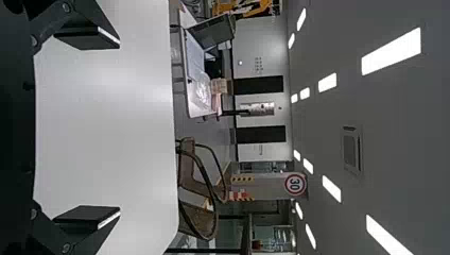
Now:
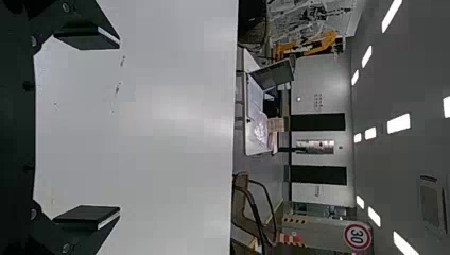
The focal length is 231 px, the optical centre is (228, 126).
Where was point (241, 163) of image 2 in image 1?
[185, 128]
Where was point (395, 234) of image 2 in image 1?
[324, 177]
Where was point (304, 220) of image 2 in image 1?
[250, 177]
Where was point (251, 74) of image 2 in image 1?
[188, 30]
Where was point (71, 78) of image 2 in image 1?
out of view
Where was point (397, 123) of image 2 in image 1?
[326, 83]
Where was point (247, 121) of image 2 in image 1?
[188, 82]
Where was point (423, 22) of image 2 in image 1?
out of view
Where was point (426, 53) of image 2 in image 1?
[349, 16]
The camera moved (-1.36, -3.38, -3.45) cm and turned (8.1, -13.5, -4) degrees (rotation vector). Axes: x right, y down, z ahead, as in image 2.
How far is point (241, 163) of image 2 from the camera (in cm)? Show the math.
Same point in image 1: (185, 128)
Lens distortion: small
With the camera's turn undone = (185, 128) rotated by (-8.1, 13.5, 4) degrees = (239, 160)
Parallax in y = 160 − 163 = -3 px, too small to triangulate
Depth by eye ≈ 380.4 cm
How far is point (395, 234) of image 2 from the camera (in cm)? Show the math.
Same point in image 1: (324, 177)
Lens distortion: small
With the camera's turn undone = (324, 177) rotated by (-8.1, 13.5, 4) degrees = (397, 233)
Parallax in x = 397 − 395 = 2 px, too small to triangulate
Depth by eye ≈ 479.0 cm
